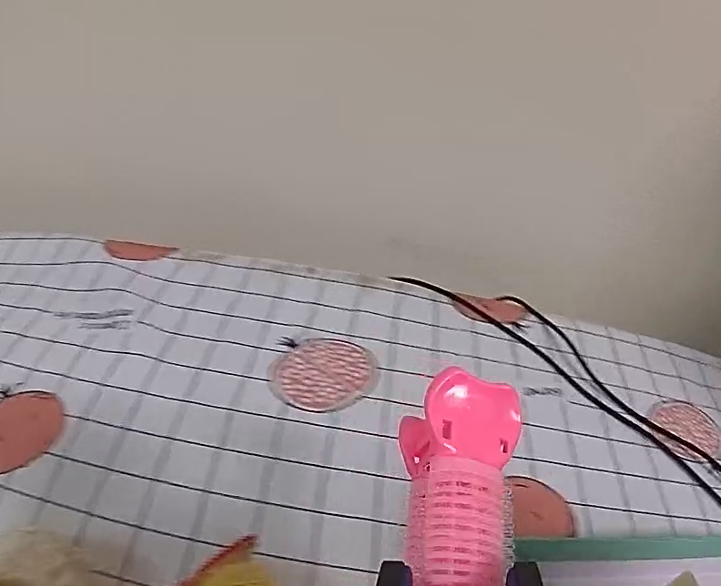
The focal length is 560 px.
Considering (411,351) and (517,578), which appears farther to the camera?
(411,351)

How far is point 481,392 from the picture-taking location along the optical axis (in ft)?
0.459

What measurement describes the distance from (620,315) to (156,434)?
1.334 feet

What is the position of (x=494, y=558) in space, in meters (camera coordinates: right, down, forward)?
(0.030, 0.060, 0.115)

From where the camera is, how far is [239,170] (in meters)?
0.467

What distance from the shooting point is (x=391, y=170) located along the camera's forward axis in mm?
452

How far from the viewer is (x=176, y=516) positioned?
0.806 ft

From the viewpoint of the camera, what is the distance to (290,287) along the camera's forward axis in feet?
1.386

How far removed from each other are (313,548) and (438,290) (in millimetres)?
247

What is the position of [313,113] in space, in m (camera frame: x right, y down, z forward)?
(-0.041, -0.146, 0.437)

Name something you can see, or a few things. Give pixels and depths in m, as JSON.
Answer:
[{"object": "table", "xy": [110, 375], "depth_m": 0.323}]

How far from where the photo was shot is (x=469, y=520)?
119 mm

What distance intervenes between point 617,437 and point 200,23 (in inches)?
17.46

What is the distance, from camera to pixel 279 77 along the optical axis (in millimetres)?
425

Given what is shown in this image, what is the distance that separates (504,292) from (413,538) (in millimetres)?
392

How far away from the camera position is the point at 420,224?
472 millimetres

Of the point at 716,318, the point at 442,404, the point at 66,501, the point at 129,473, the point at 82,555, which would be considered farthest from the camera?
the point at 716,318

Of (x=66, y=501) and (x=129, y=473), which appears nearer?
(x=66, y=501)
